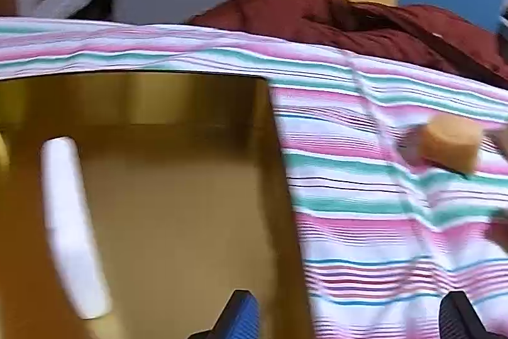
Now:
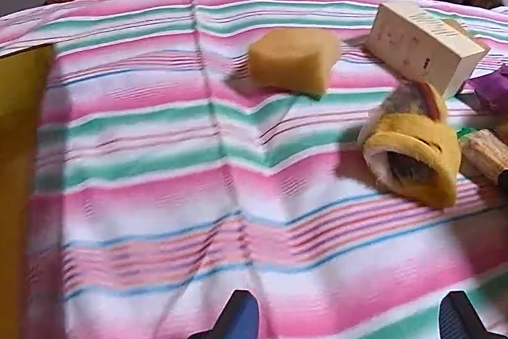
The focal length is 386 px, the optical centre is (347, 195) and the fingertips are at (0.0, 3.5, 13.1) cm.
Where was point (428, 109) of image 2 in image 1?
out of view
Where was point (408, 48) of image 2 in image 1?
out of view
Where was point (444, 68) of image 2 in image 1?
out of view
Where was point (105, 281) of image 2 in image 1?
[322, 290]
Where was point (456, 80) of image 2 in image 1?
out of view
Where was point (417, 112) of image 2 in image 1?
out of view
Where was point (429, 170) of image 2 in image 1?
out of view
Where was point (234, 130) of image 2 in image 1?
[410, 191]
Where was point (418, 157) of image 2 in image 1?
out of view
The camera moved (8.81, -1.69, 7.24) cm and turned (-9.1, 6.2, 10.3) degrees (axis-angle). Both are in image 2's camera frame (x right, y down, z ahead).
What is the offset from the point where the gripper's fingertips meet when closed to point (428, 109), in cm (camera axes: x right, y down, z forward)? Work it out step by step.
Match in image 1: out of view, so can't triangulate
Estimated depth ≈ 22.9 cm
Right of the camera ≈ 5.0 cm
Down from the camera ≈ -5.3 cm
Offset = (right, down, depth) - fingertips = (5.0, -5.3, 22.9) - (0.0, 3.5, 13.1) = (5.0, -8.8, 9.8) cm
Between the fingers? no
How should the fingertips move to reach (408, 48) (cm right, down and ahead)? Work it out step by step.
Match in image 1: out of view, so can't triangulate
Estimated depth ≈ 32.9 cm
Right of the camera ≈ 5.6 cm
Down from the camera ≈ -13.3 cm
Offset = (right, down, depth) - fingertips = (5.6, -13.3, 32.9) - (0.0, 3.5, 13.1) = (5.6, -16.8, 19.8) cm
Between the fingers? no
